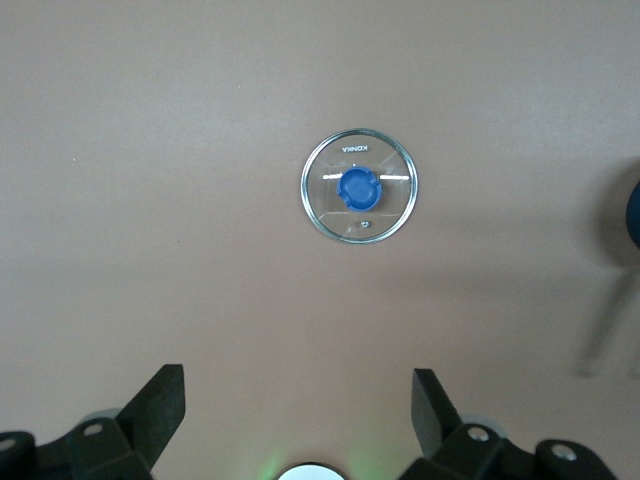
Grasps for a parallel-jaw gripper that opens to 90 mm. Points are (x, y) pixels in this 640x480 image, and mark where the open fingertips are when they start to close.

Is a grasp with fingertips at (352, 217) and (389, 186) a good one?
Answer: Yes

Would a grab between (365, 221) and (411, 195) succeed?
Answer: No

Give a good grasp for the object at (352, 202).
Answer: [[334, 200], [383, 175]]

